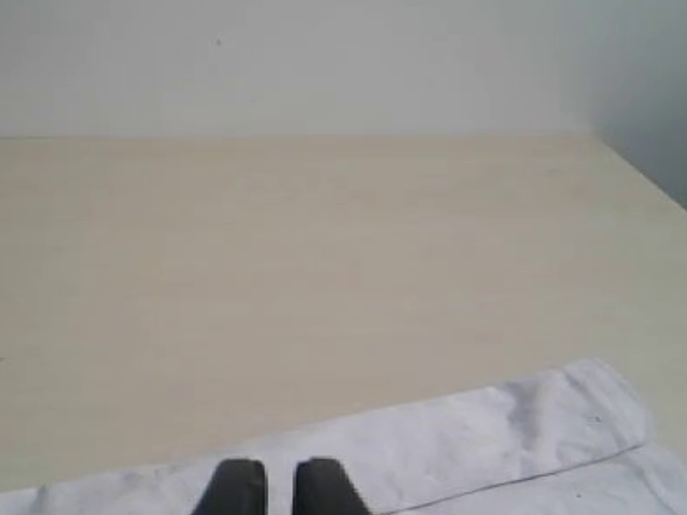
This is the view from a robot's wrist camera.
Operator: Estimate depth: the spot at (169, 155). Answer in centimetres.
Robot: 66.7 centimetres.
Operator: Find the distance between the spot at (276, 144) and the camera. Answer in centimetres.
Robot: 70.5 centimetres.
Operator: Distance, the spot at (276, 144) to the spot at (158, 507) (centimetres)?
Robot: 40.9 centimetres.
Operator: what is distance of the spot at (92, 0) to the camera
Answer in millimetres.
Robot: 626 millimetres.
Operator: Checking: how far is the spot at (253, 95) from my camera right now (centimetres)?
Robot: 69.1 centimetres.
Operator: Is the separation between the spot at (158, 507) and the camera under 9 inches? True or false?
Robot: False.
